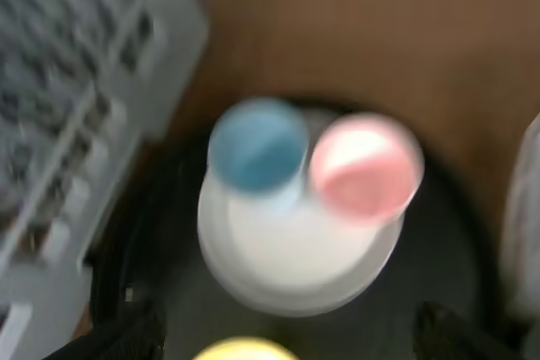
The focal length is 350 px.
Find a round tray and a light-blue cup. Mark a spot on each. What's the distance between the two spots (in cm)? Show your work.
Round tray: pixel (352, 341), depth ~ 29.6 cm
Light-blue cup: pixel (260, 134), depth ~ 29.3 cm
Difference in the image plane ~ 19.3 cm
Depth difference = 29.6 - 29.3 = 0.3 cm
Straight-line distance = sqrt(difference in the image plane**2 + depth difference**2) = sqrt(19.3**2 + 0.3**2) = 19.3 cm
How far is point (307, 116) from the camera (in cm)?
35.3
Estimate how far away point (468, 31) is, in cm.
37.9
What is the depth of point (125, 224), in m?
0.351
